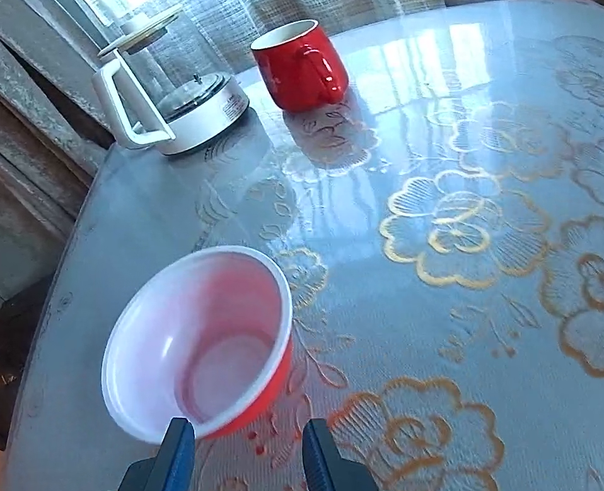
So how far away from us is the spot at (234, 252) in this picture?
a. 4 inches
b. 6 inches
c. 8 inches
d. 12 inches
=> c
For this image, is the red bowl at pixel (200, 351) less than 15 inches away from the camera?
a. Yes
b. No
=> a
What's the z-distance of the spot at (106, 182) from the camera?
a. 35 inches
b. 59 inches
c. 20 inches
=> c
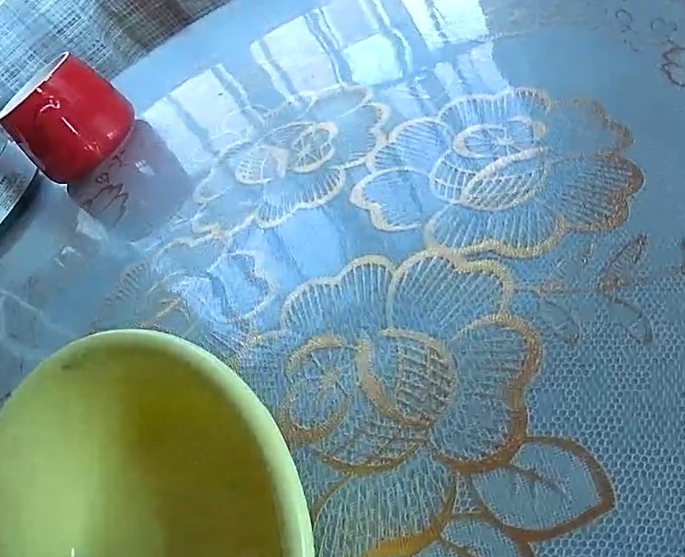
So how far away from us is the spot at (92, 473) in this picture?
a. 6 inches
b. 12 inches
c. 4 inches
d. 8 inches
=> a
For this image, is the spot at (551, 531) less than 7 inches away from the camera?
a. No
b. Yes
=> b
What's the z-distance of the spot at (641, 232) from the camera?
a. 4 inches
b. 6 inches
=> b
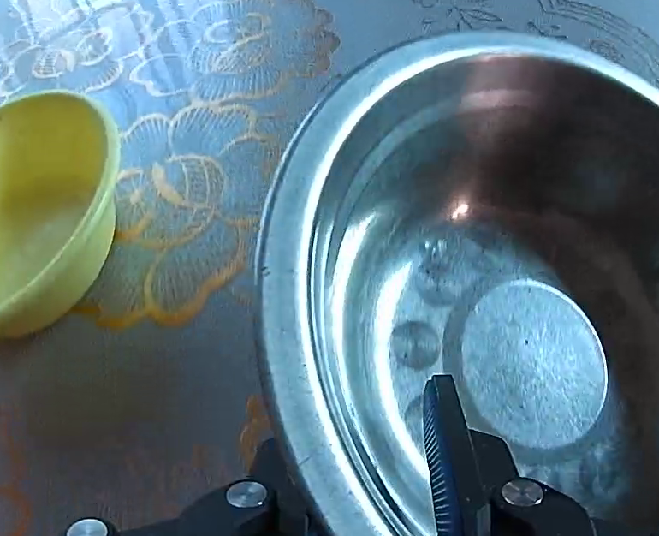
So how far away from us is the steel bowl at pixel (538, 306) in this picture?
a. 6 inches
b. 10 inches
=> a
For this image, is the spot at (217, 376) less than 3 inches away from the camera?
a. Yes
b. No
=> b
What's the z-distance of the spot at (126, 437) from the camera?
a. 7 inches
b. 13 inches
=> a
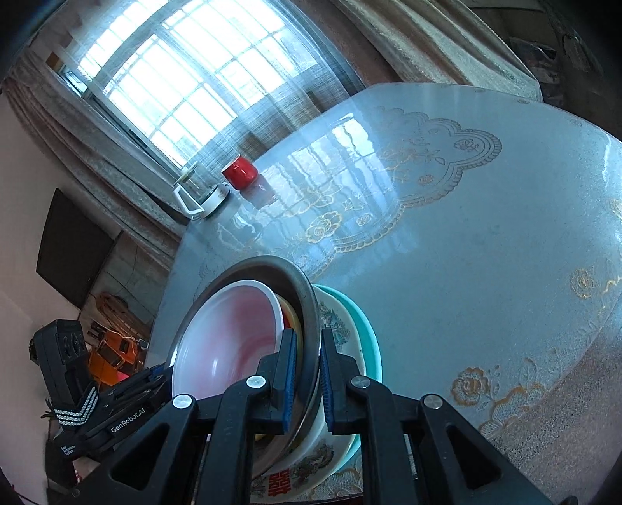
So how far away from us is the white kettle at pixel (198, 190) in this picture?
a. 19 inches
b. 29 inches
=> b
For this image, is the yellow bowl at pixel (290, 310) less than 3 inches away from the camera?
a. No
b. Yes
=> a
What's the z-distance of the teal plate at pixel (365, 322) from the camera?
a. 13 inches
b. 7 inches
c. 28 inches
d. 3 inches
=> b
